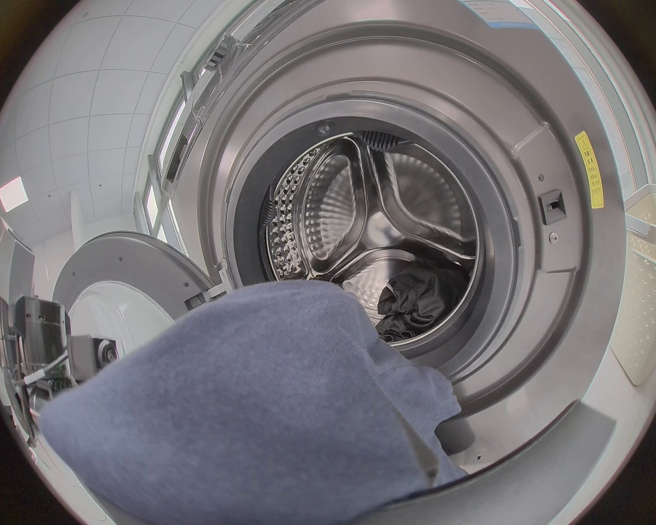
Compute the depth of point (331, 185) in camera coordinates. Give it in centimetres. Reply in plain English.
Point (331, 185) sits about 45.5 cm away.

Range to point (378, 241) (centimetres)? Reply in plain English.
Point (378, 241) sits about 41.3 cm away.

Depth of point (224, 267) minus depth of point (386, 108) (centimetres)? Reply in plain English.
I'd say 16.0 cm.

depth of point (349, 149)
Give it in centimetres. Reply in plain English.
39.6 cm or so.

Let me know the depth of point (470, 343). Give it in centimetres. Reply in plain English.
I'd say 11.8 cm.

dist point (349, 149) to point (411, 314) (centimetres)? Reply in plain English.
They're about 39.9 cm apart.

